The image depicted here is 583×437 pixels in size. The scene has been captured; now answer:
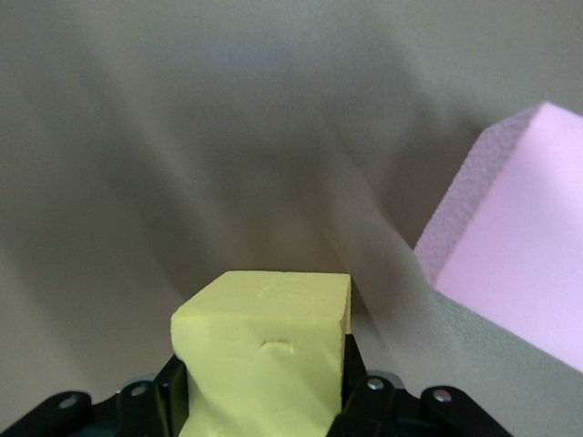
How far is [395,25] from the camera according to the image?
0.486 ft

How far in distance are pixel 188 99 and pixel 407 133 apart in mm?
105

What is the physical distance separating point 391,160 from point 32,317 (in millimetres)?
226

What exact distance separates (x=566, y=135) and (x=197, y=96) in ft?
0.48

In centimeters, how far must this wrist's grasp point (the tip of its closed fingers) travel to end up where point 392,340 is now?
5.7

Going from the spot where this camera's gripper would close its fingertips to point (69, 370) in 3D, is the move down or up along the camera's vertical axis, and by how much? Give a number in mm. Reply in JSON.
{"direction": "down", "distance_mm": 31}

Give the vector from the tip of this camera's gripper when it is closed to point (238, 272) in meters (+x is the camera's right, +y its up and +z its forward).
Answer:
(-0.016, 0.034, 0.009)

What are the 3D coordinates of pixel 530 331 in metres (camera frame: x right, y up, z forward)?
(0.064, -0.030, 0.095)

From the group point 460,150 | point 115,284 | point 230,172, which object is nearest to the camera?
point 460,150

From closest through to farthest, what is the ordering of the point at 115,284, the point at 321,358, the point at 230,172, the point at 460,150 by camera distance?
the point at 321,358, the point at 460,150, the point at 230,172, the point at 115,284

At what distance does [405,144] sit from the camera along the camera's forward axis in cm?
15.3

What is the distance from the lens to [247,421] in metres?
0.12

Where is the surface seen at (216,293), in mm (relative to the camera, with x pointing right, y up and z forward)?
(-31, -30, 143)

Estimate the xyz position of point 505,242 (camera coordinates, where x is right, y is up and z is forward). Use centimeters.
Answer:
(5.7, -0.6, 9.4)

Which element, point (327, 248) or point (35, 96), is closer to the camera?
point (327, 248)

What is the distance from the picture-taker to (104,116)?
0.18 meters

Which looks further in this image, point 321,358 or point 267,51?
point 267,51

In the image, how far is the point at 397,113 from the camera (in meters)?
0.15

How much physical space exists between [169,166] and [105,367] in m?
0.12

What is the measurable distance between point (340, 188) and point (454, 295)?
0.08 metres

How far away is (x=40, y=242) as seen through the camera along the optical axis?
20.3 centimetres

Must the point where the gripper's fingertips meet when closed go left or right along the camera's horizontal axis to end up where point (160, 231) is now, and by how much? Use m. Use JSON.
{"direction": "left", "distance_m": 0.059}

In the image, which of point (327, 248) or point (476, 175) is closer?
point (476, 175)

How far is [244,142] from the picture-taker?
169mm

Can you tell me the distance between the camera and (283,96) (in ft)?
0.53

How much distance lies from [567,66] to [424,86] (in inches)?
2.08

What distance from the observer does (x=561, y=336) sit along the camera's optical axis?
0.09 m
